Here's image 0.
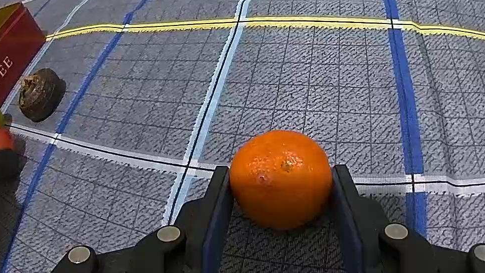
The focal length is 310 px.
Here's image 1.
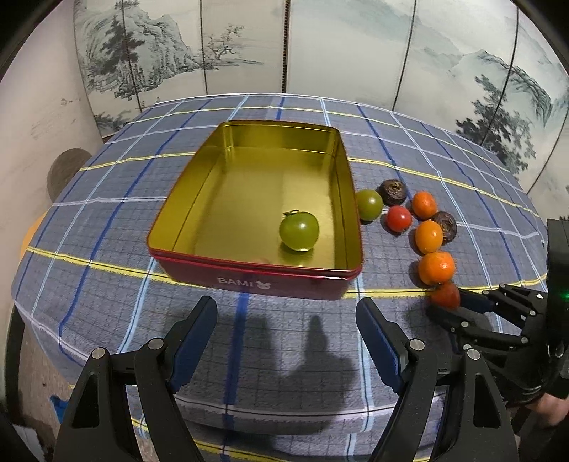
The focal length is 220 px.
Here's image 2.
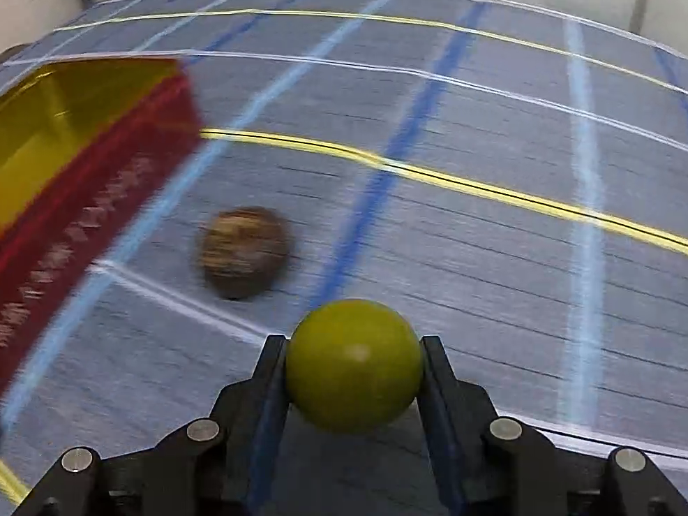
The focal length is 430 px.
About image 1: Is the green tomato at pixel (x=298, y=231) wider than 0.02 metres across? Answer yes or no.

Yes

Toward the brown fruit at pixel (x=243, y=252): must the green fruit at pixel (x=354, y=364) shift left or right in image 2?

Left

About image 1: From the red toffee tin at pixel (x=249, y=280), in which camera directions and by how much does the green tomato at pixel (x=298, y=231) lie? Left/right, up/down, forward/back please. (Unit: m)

Right by 0.040 metres, up by 0.039 metres and forward by 0.024 metres

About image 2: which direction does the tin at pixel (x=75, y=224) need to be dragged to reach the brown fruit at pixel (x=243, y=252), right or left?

Right

